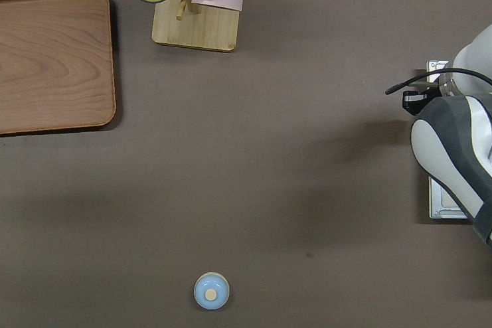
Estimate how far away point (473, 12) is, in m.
0.880
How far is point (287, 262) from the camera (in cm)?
83.8
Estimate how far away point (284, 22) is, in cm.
87.7
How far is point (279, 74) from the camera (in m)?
0.869
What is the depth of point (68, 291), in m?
0.829
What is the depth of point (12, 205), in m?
0.838
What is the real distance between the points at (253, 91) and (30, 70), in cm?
42.2
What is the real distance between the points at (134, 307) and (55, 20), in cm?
56.2
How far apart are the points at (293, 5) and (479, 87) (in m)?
0.425
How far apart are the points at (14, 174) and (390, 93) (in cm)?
72.6
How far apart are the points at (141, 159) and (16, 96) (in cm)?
26.5
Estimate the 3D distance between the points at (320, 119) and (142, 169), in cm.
34.8
